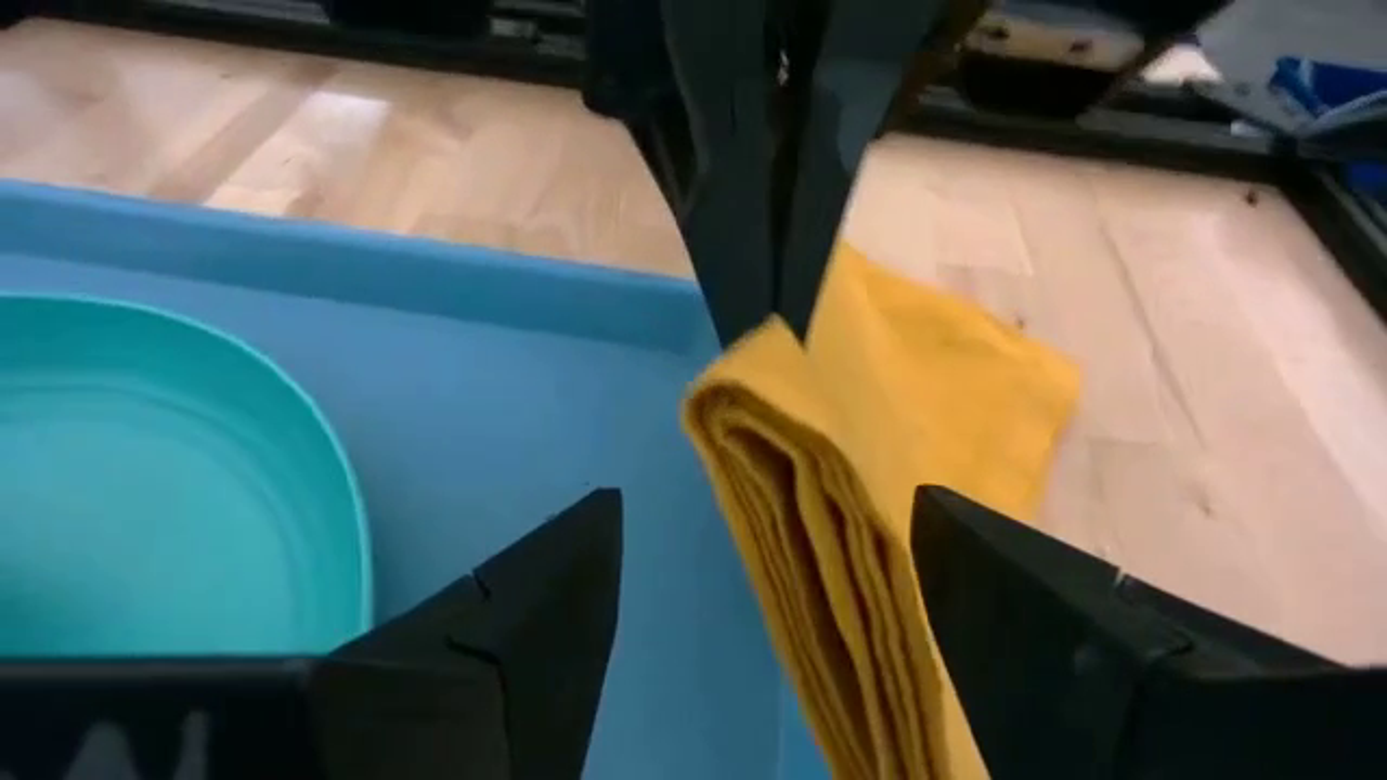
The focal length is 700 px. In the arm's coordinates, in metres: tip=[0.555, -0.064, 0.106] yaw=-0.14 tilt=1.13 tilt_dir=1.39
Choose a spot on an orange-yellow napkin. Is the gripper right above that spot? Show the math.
Orange-yellow napkin: at (826, 473)
Going straight down, the gripper lands at: (764, 512)
Offset right in the picture ~ 0.008 m
Offset up in the picture ~ 0.000 m
Picture right, in the arm's axes = (cos(yaw), sin(yaw)) = (cos(-0.14), sin(-0.14)) = (0.990, -0.140)
Picture up, in the arm's axes = (-sin(yaw), cos(yaw)) = (0.140, 0.990)
Move = offset right * picture right + offset up * picture up = 0.008 * (0.990, -0.140) + 0.000 * (0.140, 0.990) = (0.008, -0.001) m
New position = tip + move = (0.555, -0.064) + (0.008, -0.001) = (0.563, -0.065) m
Distance to move = sqrt(0.008**2 + (-0.001)**2) = 0.008 m
Lined up (within 0.02 m)? 0.008 < 0.02, so yes
